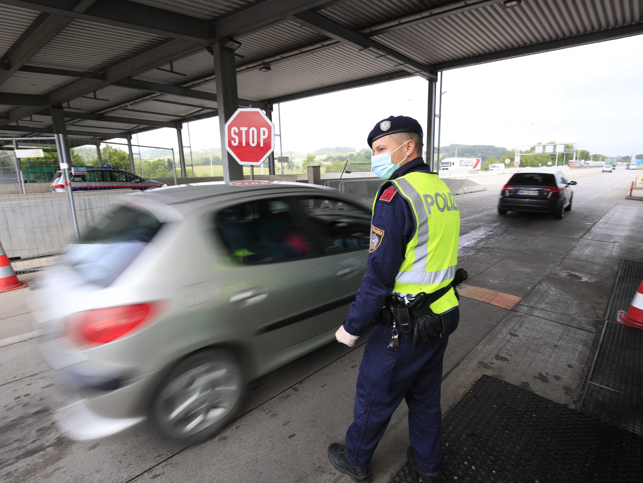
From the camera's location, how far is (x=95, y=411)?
6.25 feet

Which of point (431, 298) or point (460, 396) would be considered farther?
point (460, 396)

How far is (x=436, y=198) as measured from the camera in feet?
5.24

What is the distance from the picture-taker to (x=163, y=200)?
2398 mm

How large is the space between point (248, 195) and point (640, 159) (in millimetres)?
65132

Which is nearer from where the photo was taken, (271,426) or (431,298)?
(431,298)

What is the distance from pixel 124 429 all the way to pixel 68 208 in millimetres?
7211

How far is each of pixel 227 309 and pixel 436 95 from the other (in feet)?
49.3

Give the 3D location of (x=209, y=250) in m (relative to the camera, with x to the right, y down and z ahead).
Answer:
(-0.72, 0.06, 2.22)

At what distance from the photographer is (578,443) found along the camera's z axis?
220 cm

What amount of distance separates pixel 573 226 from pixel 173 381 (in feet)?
35.9

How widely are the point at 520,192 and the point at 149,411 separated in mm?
11609

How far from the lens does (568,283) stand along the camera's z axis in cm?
513

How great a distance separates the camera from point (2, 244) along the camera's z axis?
680cm

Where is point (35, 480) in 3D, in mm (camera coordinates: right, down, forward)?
(-1670, 1394, 2002)

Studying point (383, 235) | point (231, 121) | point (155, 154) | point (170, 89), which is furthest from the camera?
point (170, 89)

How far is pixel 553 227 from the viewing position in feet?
31.0

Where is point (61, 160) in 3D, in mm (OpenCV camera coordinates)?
(-4651, -1450, 6137)

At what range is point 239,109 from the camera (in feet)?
18.4

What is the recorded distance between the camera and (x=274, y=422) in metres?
2.44

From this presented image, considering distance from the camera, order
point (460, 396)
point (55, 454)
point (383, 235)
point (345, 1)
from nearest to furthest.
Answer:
point (383, 235) → point (55, 454) → point (460, 396) → point (345, 1)

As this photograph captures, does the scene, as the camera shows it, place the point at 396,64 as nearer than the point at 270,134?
No

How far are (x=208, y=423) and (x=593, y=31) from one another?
1396cm
